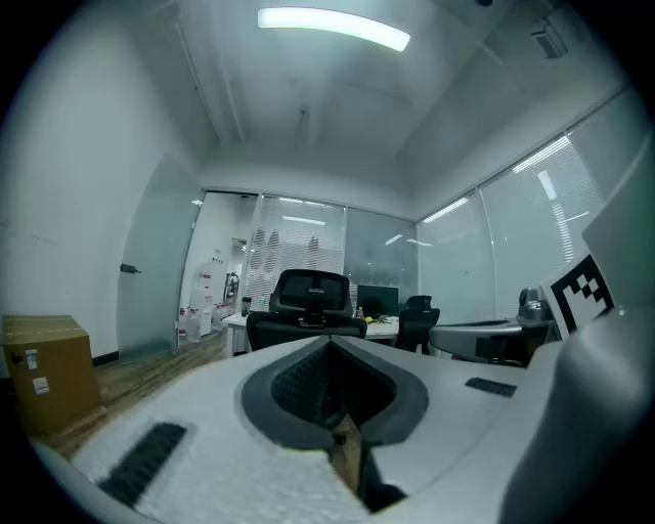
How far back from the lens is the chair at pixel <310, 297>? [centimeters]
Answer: 54.2 cm
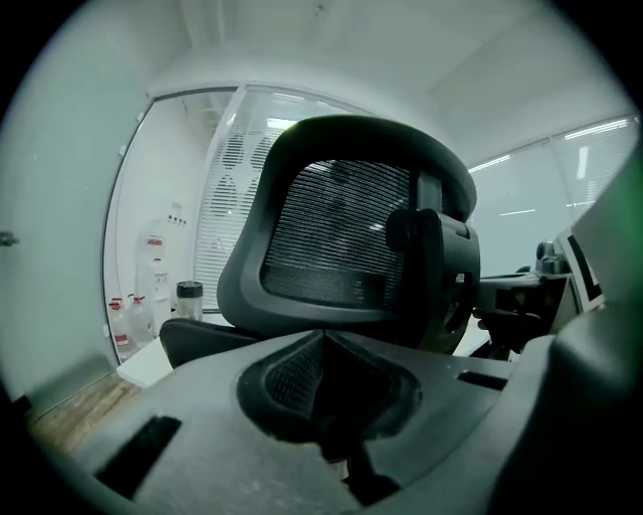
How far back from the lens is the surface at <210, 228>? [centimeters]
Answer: 76.8 cm
